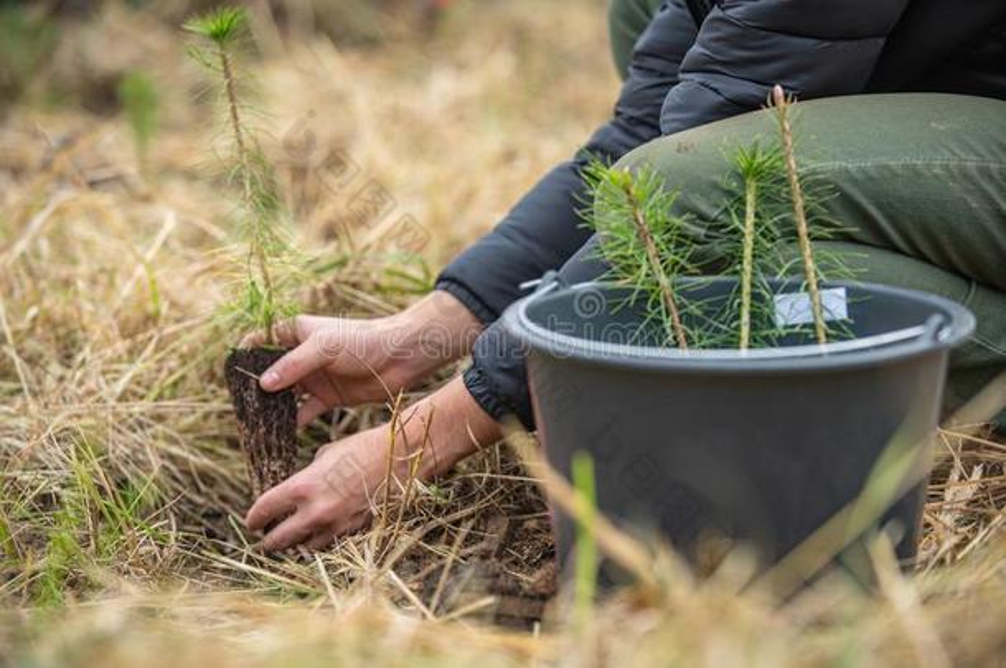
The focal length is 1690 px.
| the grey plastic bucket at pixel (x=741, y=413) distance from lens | 1.04 m |
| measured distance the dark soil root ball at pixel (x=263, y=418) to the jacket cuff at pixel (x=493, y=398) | 0.22 m |
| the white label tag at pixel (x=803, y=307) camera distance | 1.19 m |
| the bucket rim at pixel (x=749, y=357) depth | 1.03 m |
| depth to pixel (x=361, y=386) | 1.48 m |
